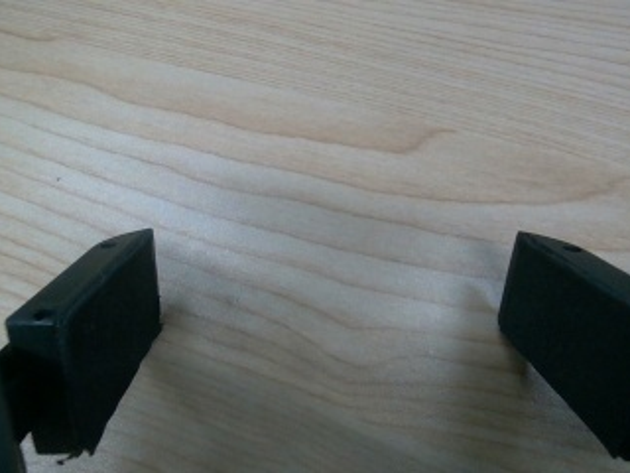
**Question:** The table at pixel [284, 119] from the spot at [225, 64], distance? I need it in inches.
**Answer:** The direct distance between the table at pixel [284, 119] and the spot at [225, 64] works out to 1.2 inches.

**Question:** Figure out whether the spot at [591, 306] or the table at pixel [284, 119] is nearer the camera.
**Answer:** Checking the table at pixel [284, 119] against the spot at [591, 306], the one with less depth is the spot at [591, 306].

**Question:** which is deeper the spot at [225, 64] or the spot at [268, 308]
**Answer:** Measured from the camera, the farther of the spot at [225, 64] and the spot at [268, 308] is the spot at [225, 64].

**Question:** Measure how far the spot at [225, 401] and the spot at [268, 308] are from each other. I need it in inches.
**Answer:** A string stretched from the spot at [225, 401] to the spot at [268, 308] would measure 0.9 inches.

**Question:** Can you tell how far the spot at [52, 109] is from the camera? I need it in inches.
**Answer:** The camera's distance to the spot at [52, 109] comes out to 5.0 inches.

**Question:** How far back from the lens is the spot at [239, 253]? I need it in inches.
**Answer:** The spot at [239, 253] lies at roughly 4.2 inches from the camera.

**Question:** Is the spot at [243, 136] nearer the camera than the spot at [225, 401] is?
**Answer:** no

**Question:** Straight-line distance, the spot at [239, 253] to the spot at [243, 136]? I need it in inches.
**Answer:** Taking depth into account, the spot at [239, 253] and the spot at [243, 136] are 1.5 inches apart.

